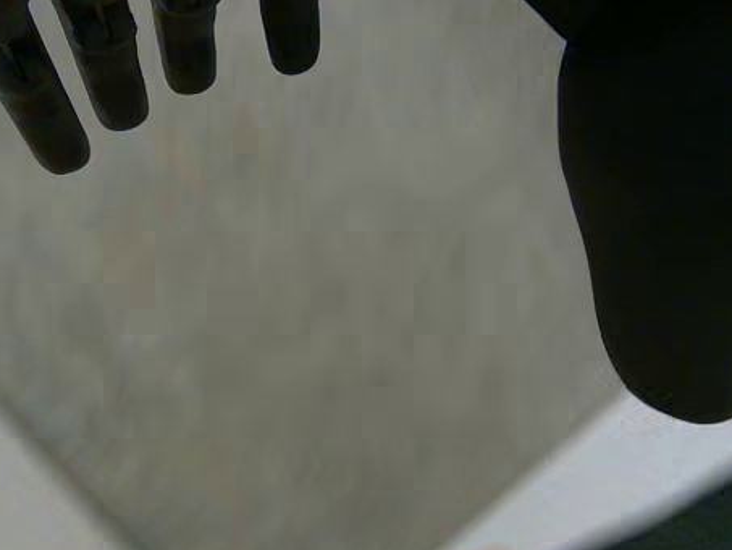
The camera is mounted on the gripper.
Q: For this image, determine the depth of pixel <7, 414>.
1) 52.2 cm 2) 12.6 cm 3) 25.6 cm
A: 1) 52.2 cm
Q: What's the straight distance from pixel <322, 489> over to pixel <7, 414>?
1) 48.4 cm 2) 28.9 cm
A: 2) 28.9 cm
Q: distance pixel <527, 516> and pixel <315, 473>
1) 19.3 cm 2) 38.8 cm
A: 1) 19.3 cm
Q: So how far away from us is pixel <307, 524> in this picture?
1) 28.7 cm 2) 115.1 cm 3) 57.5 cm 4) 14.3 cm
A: 3) 57.5 cm
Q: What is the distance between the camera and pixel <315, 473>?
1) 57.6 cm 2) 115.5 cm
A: 1) 57.6 cm
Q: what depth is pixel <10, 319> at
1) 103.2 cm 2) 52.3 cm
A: 2) 52.3 cm
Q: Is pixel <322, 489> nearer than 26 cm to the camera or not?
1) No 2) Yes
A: 1) No
